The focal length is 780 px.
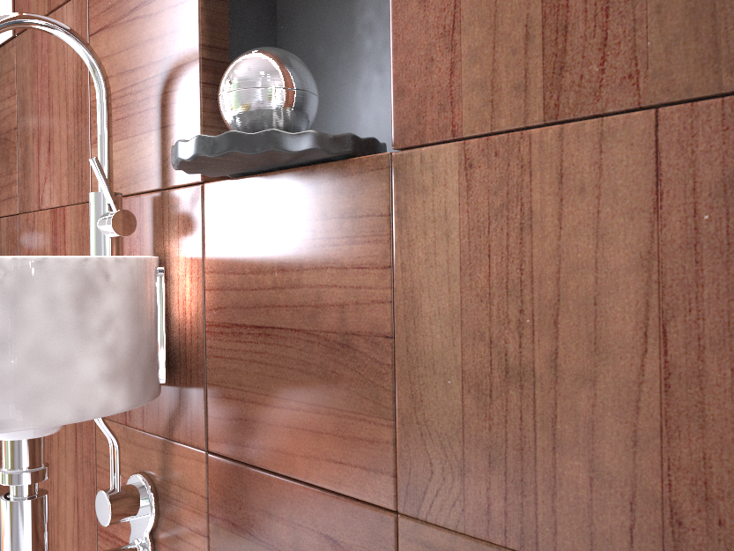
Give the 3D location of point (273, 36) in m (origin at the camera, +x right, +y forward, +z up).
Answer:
(-0.12, 0.99, 0.31)

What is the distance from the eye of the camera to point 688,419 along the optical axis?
496 mm

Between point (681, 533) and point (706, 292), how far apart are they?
0.50 feet

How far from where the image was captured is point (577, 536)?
0.56 meters

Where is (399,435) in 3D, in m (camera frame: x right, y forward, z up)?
(0.03, 0.68, -0.14)

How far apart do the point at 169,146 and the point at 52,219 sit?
399 mm

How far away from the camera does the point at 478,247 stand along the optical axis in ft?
2.02

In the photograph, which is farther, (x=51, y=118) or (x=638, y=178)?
(x=51, y=118)

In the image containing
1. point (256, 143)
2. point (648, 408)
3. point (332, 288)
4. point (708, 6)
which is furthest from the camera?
point (332, 288)

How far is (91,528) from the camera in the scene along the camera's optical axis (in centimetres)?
117

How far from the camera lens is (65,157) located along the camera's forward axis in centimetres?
122

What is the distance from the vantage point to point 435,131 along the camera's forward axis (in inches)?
25.4

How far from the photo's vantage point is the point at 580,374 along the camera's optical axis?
552 millimetres

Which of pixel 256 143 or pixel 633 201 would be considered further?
pixel 256 143

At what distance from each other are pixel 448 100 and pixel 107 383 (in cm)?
45

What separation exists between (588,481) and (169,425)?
23.5 inches

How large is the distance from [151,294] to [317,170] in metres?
0.27

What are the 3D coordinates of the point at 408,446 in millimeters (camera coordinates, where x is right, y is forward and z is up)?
(36, 677, -147)

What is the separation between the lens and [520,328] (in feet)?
1.93

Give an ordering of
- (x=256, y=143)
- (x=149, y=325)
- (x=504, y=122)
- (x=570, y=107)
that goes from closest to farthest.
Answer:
(x=570, y=107) < (x=504, y=122) < (x=256, y=143) < (x=149, y=325)

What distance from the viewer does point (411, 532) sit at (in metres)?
0.68

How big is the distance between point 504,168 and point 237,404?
434mm

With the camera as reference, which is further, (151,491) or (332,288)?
(151,491)
